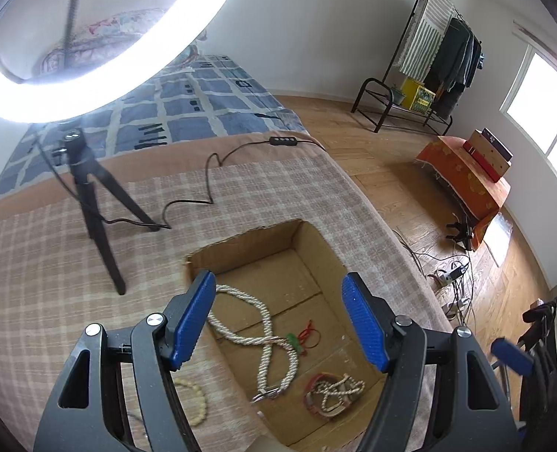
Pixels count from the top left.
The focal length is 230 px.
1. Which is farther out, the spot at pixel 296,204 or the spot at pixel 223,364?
The spot at pixel 296,204.
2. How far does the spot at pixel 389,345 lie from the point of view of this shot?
About 6.5 centimeters.
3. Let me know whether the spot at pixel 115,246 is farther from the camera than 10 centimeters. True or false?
True.
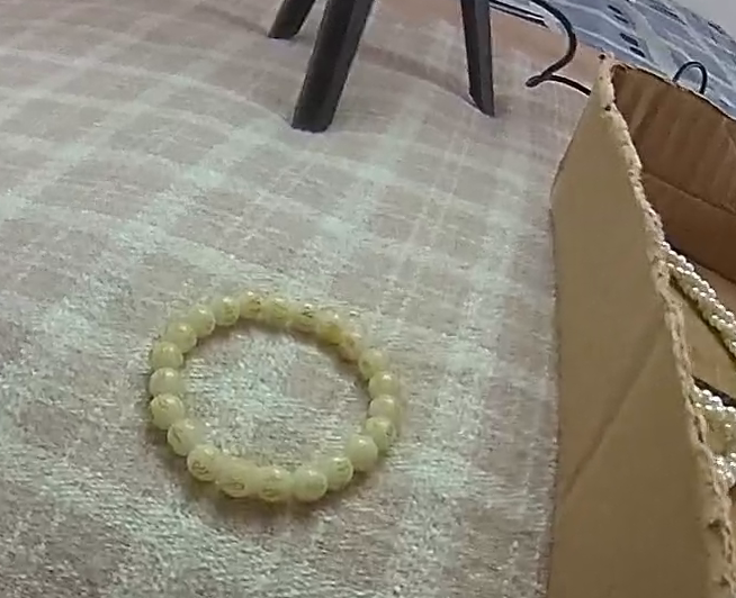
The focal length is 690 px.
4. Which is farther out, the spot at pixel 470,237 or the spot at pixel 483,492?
The spot at pixel 470,237.
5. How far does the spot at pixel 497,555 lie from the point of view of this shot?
About 14.0 centimeters.
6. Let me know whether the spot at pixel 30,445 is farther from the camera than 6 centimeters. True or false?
True.
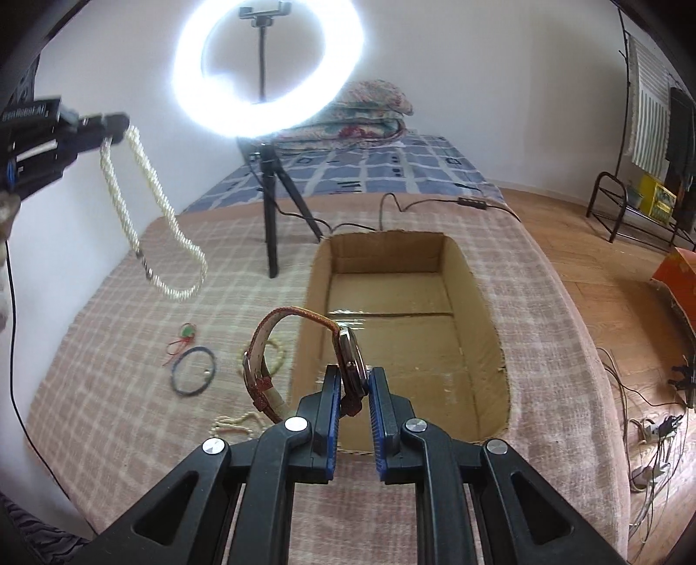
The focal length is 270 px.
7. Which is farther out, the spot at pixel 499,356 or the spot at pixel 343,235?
The spot at pixel 343,235.
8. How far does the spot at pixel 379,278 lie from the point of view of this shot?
About 36.0 centimeters.
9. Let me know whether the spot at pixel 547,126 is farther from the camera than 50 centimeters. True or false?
True.
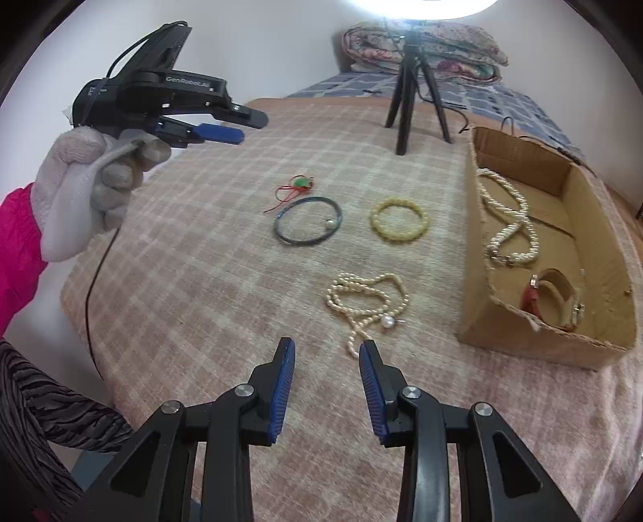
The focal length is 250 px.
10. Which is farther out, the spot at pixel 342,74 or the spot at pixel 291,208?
The spot at pixel 342,74.
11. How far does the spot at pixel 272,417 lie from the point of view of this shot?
About 6.9 centimeters.
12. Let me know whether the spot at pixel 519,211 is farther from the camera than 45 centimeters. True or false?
False.
